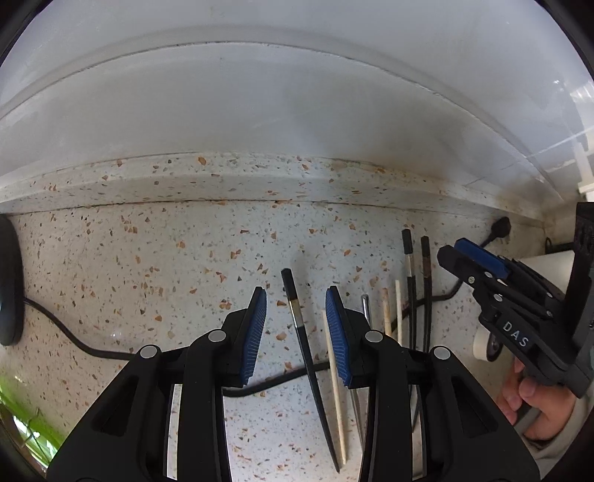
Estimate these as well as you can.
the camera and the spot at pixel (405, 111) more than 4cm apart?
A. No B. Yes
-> B
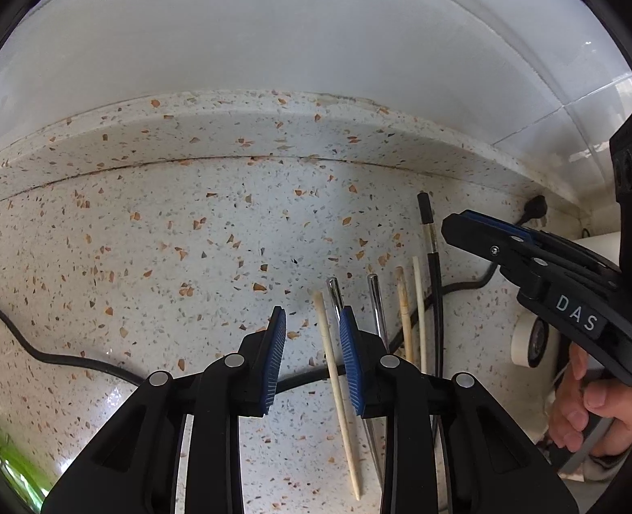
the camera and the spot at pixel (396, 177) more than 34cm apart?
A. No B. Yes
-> A
